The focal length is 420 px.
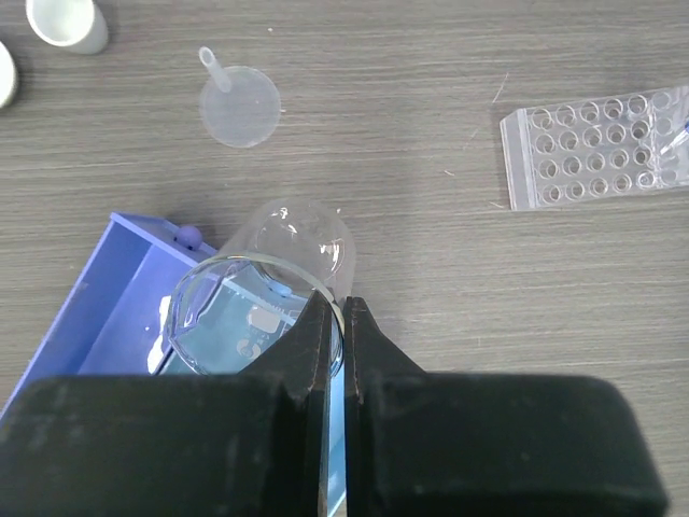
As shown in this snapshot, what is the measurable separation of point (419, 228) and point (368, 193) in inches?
2.00

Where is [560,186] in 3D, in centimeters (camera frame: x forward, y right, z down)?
(34.5, 17.6, -5.9)

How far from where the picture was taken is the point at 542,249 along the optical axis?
1.157 ft

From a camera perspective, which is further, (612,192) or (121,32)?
(612,192)

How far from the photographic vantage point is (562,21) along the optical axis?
0.34 m

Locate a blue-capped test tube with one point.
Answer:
(677, 141)

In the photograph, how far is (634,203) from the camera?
1.162ft

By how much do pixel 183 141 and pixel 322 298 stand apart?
25.2cm

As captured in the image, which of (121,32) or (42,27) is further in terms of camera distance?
(121,32)

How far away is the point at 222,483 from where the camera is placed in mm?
39

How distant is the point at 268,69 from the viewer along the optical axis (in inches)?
13.14

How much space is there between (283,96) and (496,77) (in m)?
0.17

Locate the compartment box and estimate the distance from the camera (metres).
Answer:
[102,307], 0.316 metres

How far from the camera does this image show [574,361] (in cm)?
36.0

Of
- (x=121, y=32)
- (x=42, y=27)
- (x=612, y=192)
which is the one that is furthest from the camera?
(x=612, y=192)

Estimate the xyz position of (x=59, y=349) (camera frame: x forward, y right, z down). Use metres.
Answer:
(0.287, -0.197, 0.063)

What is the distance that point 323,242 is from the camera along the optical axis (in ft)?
0.62

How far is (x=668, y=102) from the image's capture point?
34.7cm

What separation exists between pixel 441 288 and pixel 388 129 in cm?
13.7
